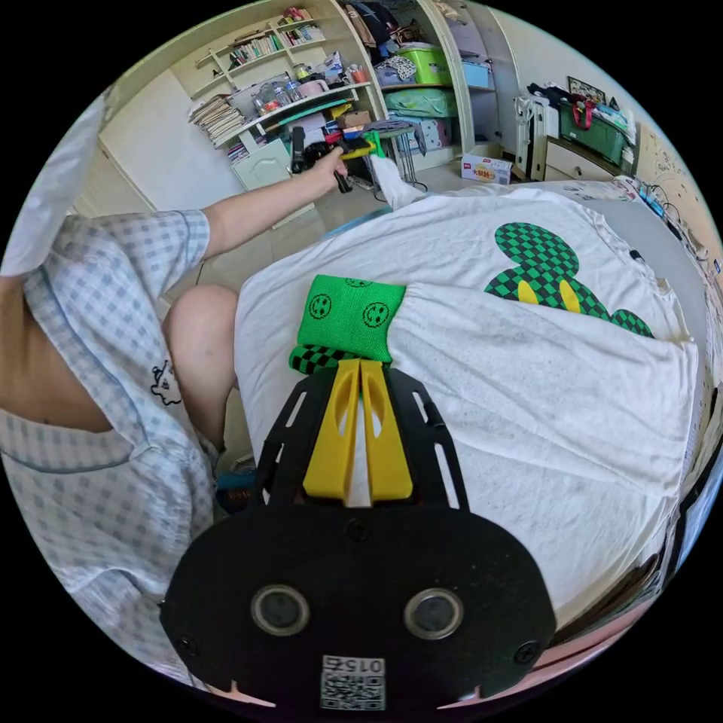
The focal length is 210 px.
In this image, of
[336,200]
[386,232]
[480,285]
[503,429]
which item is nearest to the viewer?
[503,429]

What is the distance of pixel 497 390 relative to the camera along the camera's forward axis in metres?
0.207

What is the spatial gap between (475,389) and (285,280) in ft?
1.265

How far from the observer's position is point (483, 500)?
17.5cm

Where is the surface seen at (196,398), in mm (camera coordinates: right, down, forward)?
(-432, 83, 446)

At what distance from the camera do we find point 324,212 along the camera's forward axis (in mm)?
1919

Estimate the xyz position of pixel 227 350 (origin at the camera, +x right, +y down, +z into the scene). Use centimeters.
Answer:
(-34.9, -3.9, 47.6)

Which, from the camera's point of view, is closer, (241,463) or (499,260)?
(499,260)

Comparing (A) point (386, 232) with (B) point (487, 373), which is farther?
(A) point (386, 232)

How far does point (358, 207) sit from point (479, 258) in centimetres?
204.2

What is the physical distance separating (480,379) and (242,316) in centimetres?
43.5

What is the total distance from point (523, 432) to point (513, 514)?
91 millimetres

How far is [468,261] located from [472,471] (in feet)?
1.027

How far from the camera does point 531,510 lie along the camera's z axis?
0.152 metres

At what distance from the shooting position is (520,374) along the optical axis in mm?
204

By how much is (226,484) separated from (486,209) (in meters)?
1.252

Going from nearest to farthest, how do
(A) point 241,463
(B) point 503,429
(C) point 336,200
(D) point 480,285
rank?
(B) point 503,429 < (D) point 480,285 < (A) point 241,463 < (C) point 336,200

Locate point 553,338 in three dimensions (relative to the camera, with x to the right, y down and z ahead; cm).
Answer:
(24.1, -3.5, 20.4)

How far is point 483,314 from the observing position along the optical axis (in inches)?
9.77

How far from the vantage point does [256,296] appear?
390 mm

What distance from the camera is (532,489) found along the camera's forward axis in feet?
0.531

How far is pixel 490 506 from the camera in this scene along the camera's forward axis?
0.170 m

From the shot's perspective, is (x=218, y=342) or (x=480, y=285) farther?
(x=218, y=342)
